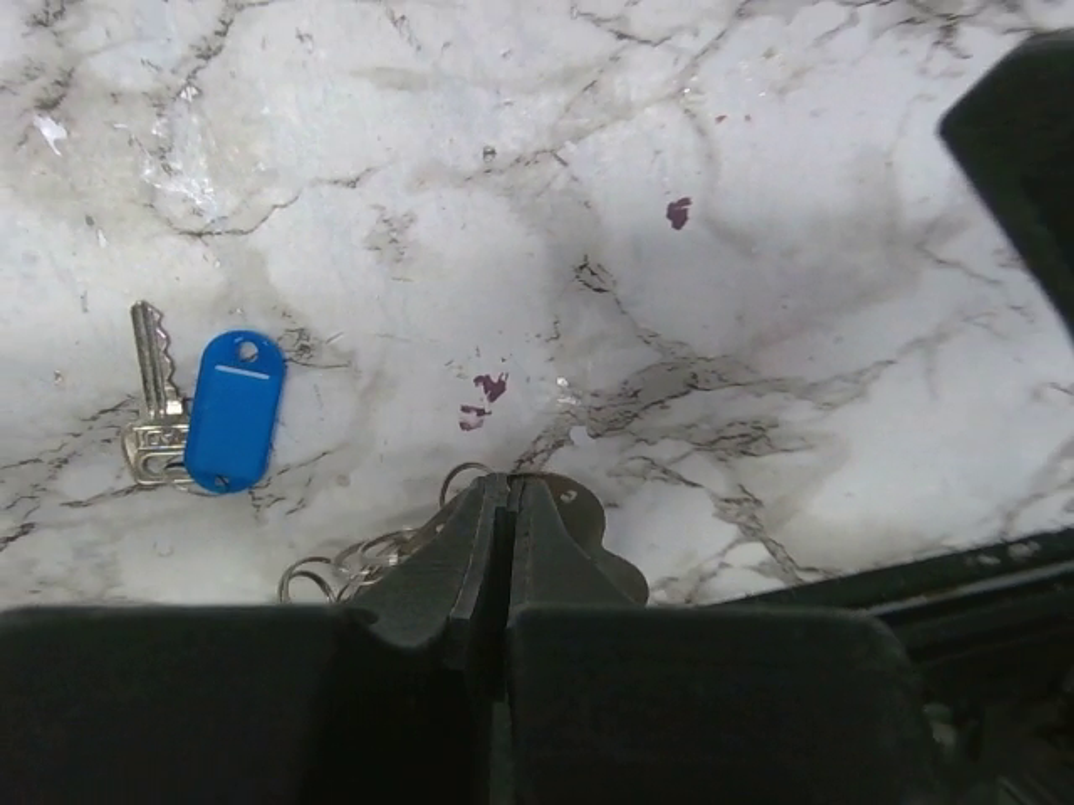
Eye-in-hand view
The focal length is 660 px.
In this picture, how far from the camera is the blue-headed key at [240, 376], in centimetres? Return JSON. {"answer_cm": 18.7}
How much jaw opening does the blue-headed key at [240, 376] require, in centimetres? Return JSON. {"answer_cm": 2.3}
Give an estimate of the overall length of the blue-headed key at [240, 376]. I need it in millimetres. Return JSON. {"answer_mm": 48}
